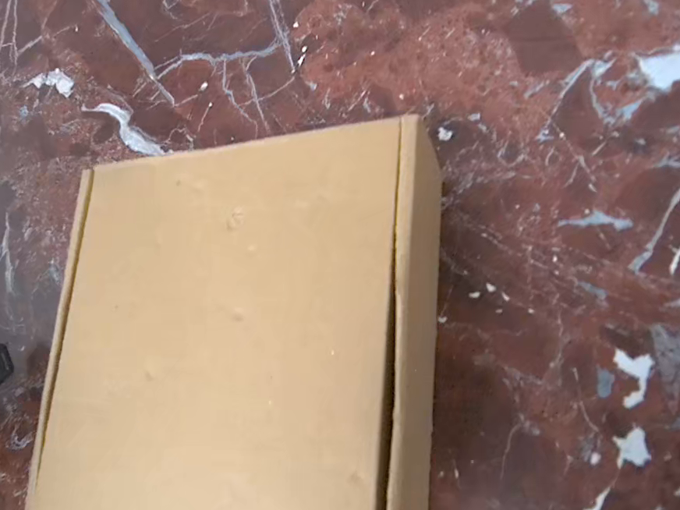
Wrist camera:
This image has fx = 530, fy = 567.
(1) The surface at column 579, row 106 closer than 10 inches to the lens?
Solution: Yes.
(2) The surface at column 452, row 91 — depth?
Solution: Approximately 237 millimeters.
